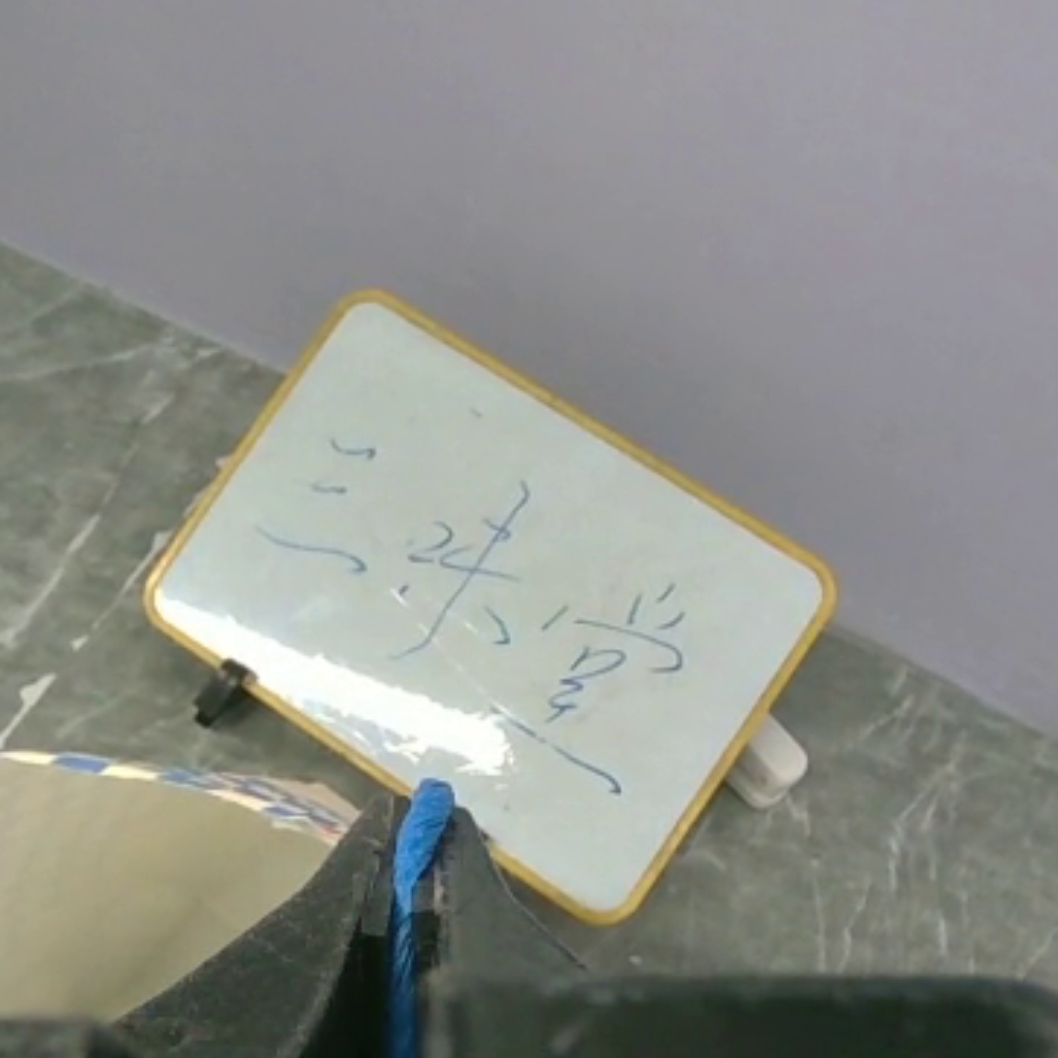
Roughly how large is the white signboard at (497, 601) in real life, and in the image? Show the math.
Physical size ≈ 29.9 cm
Opposite edges: (249, 432), (733, 763)
Size in pixels = √((733 - 249)² + (763 - 432)²) = 586 px
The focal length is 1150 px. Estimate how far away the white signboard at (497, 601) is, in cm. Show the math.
Depth = focal length · physical size / size in pixels = 1150 · 29.9 / 586 = 58.7 cm
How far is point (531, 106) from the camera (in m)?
0.566
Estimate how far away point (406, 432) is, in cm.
59.1
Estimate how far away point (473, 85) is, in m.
0.570
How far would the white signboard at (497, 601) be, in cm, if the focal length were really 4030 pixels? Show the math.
Depth = focal length · physical size / size in pixels = 4030 · 29.9 / 586 = 205.6 cm
